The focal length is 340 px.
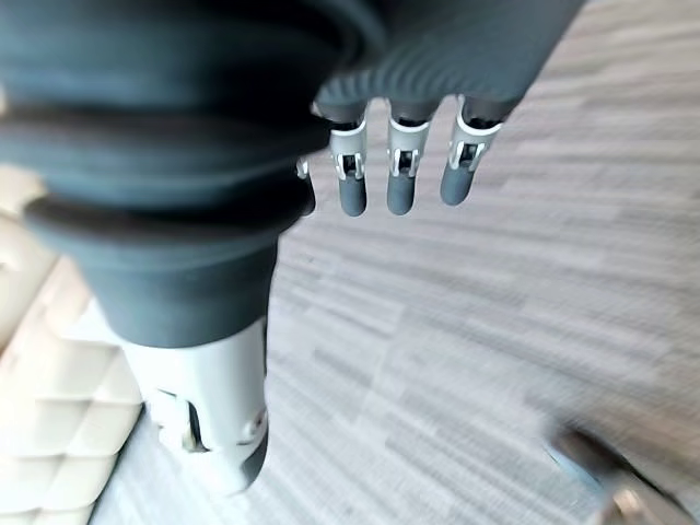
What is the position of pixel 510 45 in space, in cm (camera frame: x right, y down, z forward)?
(3.6, -4.7, 7.0)

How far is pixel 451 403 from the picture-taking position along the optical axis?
0.64m

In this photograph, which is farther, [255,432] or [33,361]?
[33,361]

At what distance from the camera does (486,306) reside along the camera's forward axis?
26.09 inches

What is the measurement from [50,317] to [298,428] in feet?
2.85

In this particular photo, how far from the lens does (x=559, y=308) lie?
1.936 feet

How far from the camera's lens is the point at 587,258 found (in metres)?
0.59

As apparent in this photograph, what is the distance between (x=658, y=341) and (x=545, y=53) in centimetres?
61.4

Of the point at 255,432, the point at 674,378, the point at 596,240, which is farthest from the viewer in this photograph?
the point at 596,240

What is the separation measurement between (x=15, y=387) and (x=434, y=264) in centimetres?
126.5

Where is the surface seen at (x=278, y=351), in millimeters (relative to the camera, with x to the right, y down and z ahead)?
(-155, 200, 952)

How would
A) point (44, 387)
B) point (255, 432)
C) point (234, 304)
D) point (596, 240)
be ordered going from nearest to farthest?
point (234, 304) → point (255, 432) → point (596, 240) → point (44, 387)

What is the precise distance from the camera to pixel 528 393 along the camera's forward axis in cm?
57.5

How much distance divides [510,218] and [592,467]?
444 millimetres

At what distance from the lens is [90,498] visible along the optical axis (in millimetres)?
1154

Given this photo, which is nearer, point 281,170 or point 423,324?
point 281,170

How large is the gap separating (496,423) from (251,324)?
64.1 cm

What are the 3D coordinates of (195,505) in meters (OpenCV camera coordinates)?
(-0.373, 0.606, 0.923)

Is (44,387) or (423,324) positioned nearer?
(423,324)

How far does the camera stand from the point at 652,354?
19.59 inches

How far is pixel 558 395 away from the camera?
0.55m

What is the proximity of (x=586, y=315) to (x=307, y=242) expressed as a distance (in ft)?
2.36

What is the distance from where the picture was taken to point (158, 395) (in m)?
0.07
